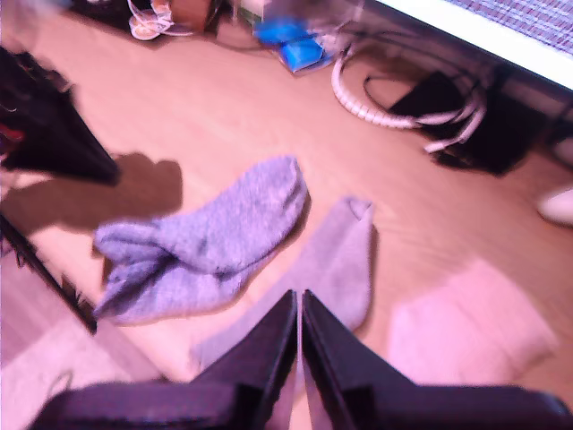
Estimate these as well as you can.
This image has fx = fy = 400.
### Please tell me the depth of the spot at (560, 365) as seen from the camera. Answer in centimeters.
38.1

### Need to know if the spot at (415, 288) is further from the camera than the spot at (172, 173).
No

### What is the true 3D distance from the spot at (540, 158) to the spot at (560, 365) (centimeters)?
29.9

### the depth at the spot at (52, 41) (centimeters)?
64.2

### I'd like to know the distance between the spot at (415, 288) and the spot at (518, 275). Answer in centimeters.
11.9

